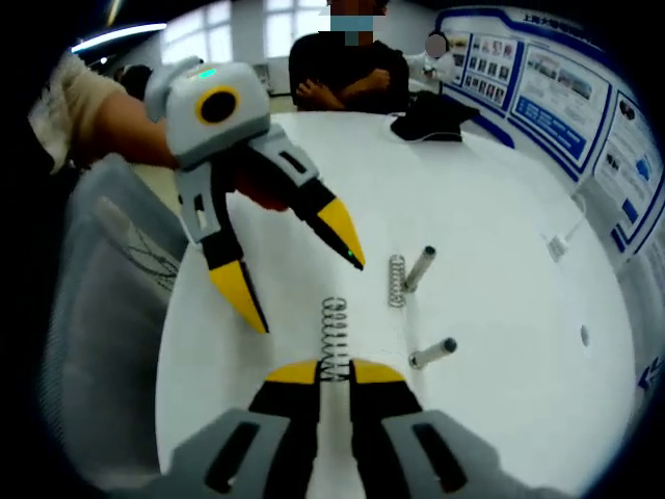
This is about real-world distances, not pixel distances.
d(the spot at pixel (290, 269), the spot at pixel (325, 414)) = 5.5 inches
the spot at pixel (325, 414) depth (from camera) = 5.4 inches
the spot at pixel (319, 298) camera depth = 7.8 inches
the spot at pixel (322, 175) depth value = 12.5 inches
the spot at pixel (415, 390) observed depth = 5.9 inches
